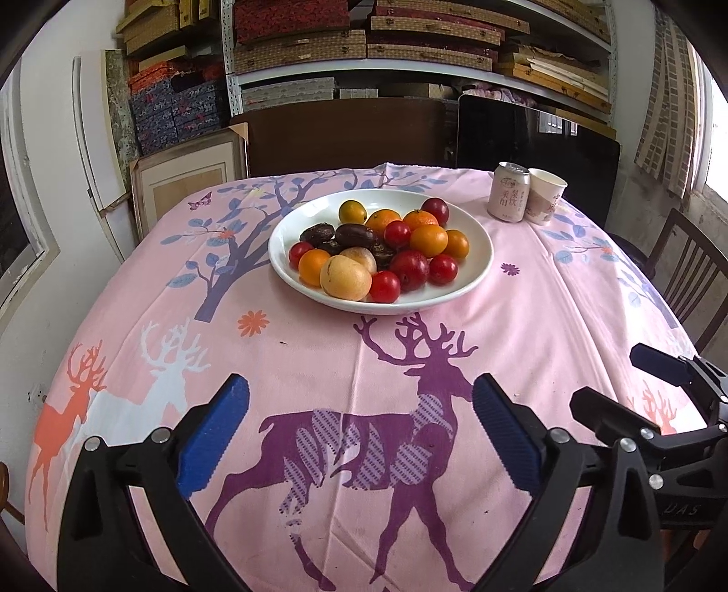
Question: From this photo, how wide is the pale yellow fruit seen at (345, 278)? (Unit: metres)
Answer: 0.042 m

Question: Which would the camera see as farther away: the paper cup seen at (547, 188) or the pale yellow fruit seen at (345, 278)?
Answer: the paper cup

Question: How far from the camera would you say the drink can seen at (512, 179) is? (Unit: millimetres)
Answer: 355 mm

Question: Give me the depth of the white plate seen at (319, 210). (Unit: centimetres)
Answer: 37.5 cm

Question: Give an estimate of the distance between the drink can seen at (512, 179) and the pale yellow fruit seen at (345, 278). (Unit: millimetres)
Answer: 326 mm

